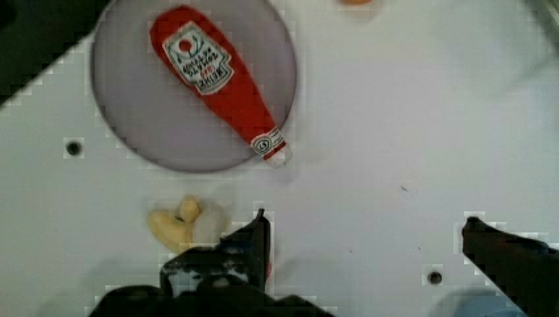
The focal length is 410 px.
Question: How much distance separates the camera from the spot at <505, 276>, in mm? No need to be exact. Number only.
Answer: 141

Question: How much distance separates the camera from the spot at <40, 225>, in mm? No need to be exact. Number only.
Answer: 475

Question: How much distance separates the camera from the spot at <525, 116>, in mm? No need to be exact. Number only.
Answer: 499

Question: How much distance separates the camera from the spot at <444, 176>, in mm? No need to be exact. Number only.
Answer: 496

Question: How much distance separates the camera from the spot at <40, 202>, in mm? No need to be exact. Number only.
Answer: 476

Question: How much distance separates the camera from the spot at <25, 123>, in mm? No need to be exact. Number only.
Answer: 477

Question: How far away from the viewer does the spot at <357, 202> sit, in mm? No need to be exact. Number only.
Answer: 491

